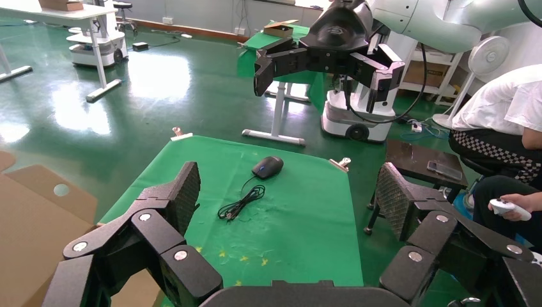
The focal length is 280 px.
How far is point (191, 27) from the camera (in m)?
4.562
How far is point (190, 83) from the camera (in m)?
3.068
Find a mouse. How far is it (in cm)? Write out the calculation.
Location: (268, 167)
Opposite edges: (257, 177), (280, 158)
Apparent size = sqrt((280 - 257)^2 + (177 - 158)^2) = 30 px
True size ≈ 9.4 cm
Distance from the camera = focal length * true size / apparent size = 280 * 9.4 / 30 = 87.7 cm
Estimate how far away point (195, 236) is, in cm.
63.2
